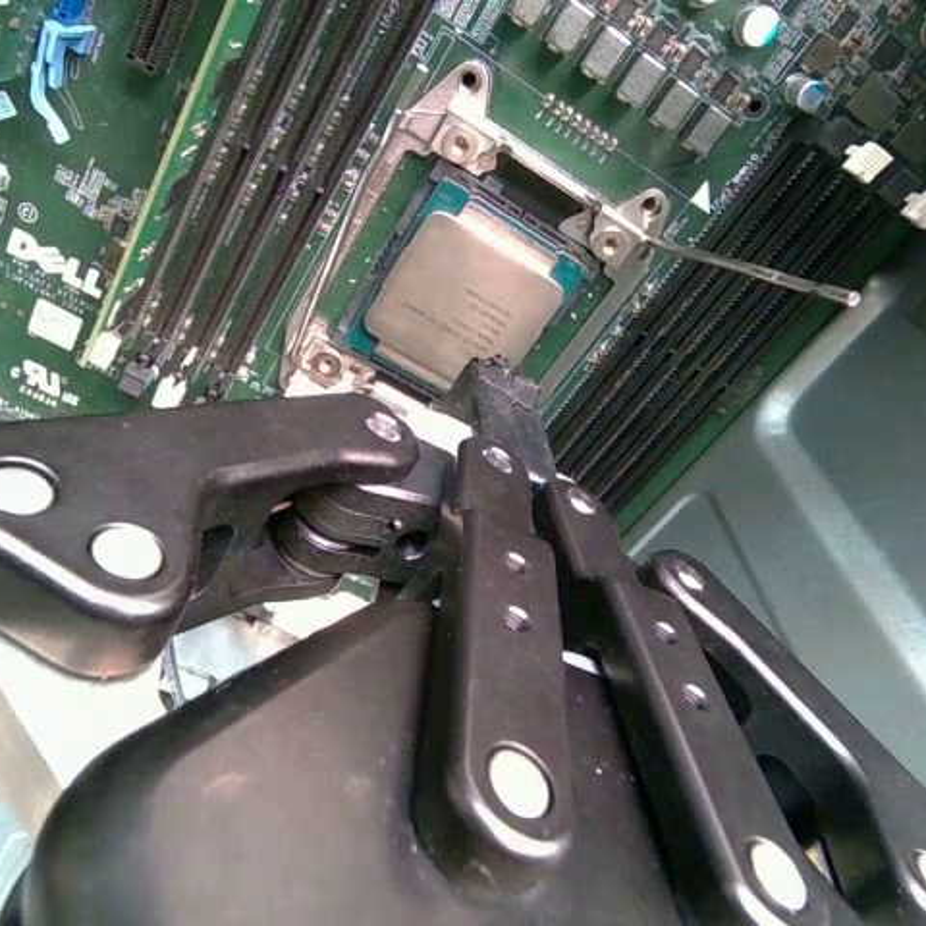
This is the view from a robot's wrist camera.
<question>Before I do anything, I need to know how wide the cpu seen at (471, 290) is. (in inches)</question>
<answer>1.7 in</answer>
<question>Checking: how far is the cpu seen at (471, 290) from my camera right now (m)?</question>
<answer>0.201 m</answer>
